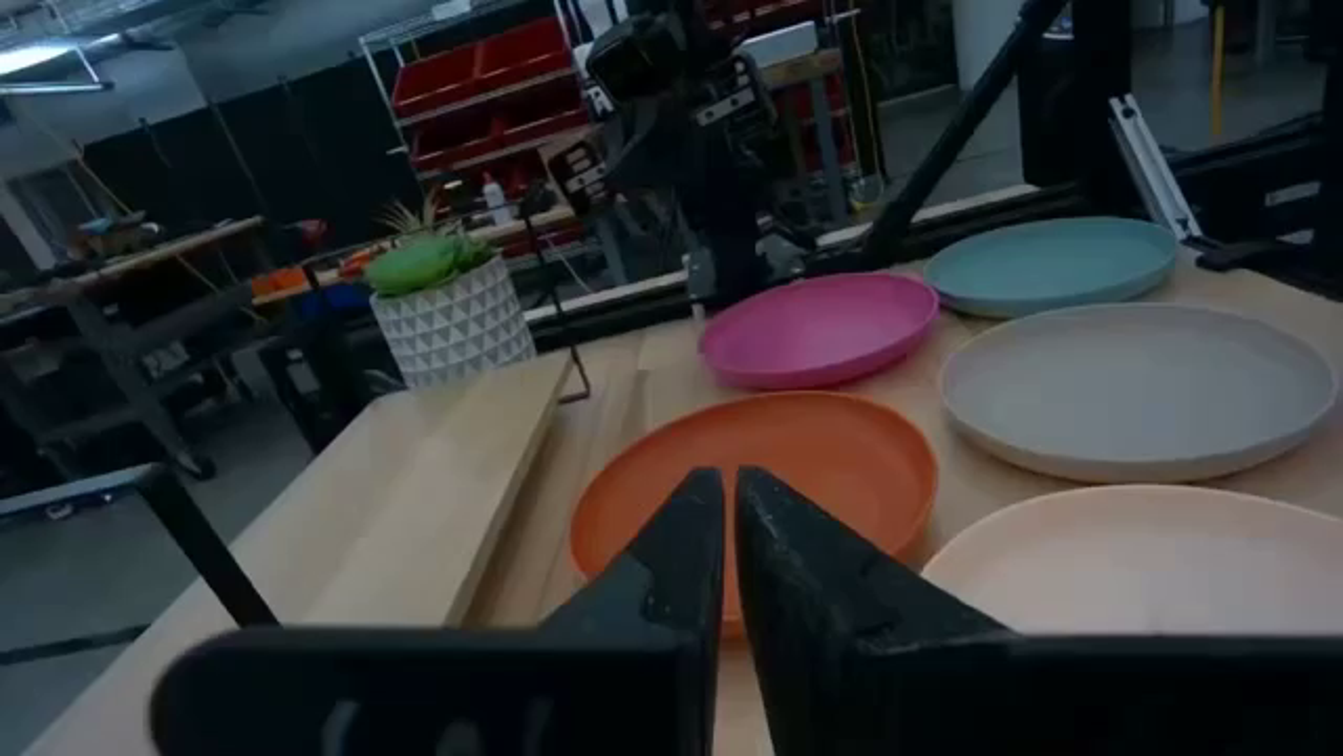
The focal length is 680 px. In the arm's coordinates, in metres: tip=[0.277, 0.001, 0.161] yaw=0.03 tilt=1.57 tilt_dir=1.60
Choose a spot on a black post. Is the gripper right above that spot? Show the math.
Black post: at (183, 521)
Where the gripper would land: below the picture
Offset right in the picture ≈ -0.156 m
Offset up in the picture ≈ 0.069 m
Picture right, in the arm's axes = (cos(yaw), sin(yaw)) = (cos(0.03), sin(0.03)) = (1.000, 0.030)
Picture up, in the arm's axes = (-sin(yaw), cos(yaw)) = (-0.030, 1.000)
Move = offset right * picture right + offset up * picture up = -0.156 * (1.000, 0.030) + 0.069 * (-0.030, 1.000) = (-0.158, 0.064) m
New position = tip + move = (0.277, 0.001) + (-0.158, 0.064) = (0.119, 0.065) m
Distance to move = sqrt((-0.158)^2 + 0.064^2) = 0.170 m
Lined up (within 0.02 m)? 0.170 >= 0.02, so no
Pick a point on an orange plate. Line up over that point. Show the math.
Orange plate: at (832, 442)
Where the gripper would land: below the picture
Offset right in the picture ≈ 0.054 m
Offset up in the picture ≈ 0.289 m
Picture right, in the arm's axes = (cos(yaw), sin(yaw)) = (cos(0.03), sin(0.03)) = (1.000, 0.030)
Picture up, in the arm's axes = (-sin(yaw), cos(yaw)) = (-0.030, 1.000)
Move = offset right * picture right + offset up * picture up = 0.054 * (1.000, 0.030) + 0.289 * (-0.030, 1.000) = (0.045, 0.291) m
New position = tip + move = (0.277, 0.001) + (0.045, 0.291) = (0.322, 0.292) m
Distance to move = sqrt(0.045^2 + 0.291^2) = 0.294 m
Lined up before the move (within 0.02 m)? 0.294 >= 0.02, so no
